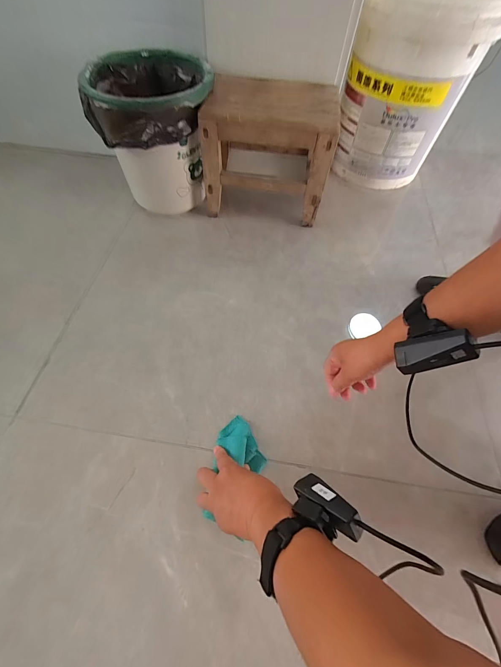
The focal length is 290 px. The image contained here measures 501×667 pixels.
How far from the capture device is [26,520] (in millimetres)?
410

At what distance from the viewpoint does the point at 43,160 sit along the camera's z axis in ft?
2.883

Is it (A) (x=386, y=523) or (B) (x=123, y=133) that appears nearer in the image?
(A) (x=386, y=523)

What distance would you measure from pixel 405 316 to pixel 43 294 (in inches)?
27.50

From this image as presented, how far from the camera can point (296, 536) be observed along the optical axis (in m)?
0.264

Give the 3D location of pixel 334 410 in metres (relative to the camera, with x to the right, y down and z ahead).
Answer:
(0.147, 0.134, 0.511)

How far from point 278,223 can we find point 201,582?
28.94 inches

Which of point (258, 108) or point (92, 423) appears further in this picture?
point (258, 108)

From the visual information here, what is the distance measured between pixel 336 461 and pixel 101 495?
0.366 m

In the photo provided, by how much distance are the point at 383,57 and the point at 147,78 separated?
51.8cm

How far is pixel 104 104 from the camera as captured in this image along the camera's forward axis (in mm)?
522

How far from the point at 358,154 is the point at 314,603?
3.055 ft

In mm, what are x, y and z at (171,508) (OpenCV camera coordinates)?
(-117, 258, 427)

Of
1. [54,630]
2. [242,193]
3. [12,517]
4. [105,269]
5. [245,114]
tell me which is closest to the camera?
[54,630]

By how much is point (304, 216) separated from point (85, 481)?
70.2 cm

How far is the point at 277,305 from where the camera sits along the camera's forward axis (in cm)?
63.4

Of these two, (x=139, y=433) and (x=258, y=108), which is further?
(x=258, y=108)

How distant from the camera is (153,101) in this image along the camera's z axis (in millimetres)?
514

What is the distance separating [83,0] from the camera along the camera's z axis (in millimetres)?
673

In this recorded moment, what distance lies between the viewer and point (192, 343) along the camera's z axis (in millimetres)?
572

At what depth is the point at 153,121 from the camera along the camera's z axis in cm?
53.9

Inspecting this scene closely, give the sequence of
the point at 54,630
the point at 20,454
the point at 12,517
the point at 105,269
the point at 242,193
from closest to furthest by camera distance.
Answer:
the point at 54,630 → the point at 12,517 → the point at 20,454 → the point at 105,269 → the point at 242,193

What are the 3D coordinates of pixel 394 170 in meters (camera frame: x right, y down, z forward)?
(0.390, -0.441, 0.797)
